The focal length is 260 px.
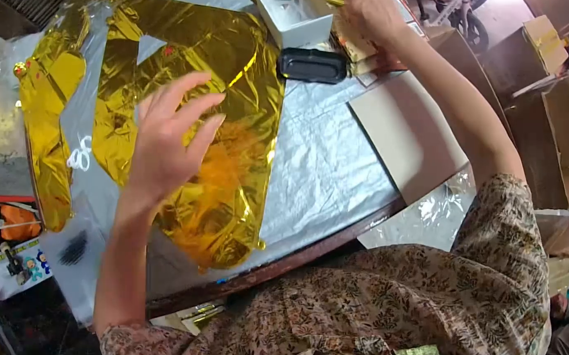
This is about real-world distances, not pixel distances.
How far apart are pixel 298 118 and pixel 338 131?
68 millimetres

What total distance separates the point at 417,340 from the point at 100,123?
1.993ft

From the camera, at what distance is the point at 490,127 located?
24.3cm

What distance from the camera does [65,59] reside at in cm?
39.4

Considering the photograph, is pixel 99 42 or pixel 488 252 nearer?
pixel 488 252

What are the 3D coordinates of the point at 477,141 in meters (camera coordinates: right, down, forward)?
(0.249, -0.043, 0.257)

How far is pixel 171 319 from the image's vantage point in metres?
0.865

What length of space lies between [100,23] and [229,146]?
478 millimetres

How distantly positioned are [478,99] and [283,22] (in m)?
0.319

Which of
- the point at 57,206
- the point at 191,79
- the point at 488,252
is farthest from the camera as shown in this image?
the point at 57,206

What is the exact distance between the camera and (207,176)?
0.407 m

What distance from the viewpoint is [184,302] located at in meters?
0.354

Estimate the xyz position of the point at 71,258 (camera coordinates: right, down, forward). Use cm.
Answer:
(-45.8, 18.2, 38.9)

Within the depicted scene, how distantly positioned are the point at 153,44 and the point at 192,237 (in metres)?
0.387

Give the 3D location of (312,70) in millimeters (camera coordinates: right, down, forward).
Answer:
(48, -180, 403)

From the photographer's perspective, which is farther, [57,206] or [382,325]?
[57,206]

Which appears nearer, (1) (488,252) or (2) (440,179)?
(1) (488,252)

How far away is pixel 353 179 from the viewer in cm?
39.8

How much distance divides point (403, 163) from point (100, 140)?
0.557m

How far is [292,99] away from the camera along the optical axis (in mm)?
407

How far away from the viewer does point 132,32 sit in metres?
0.417

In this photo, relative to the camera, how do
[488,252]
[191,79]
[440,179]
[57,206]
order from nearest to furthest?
[488,252], [191,79], [440,179], [57,206]

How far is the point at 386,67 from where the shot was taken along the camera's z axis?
38.6 centimetres
